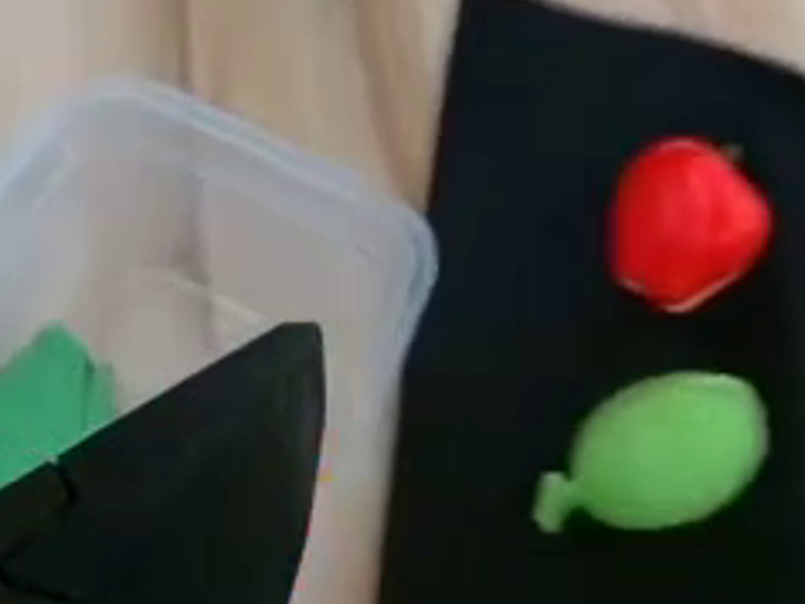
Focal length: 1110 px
> What gripper opening do I need for the green pod at [677, 439]? In cm, please.
around 4.7 cm
> How long is the green pod at [677, 439] from one end to the other? In cm, please.
around 6.7 cm
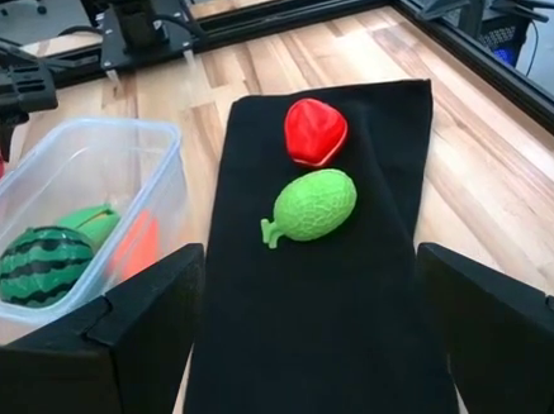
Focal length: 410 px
> What gripper opening do I need for the red strawberry-like fruit at [316, 128]? In cm, please.
around 5.5 cm
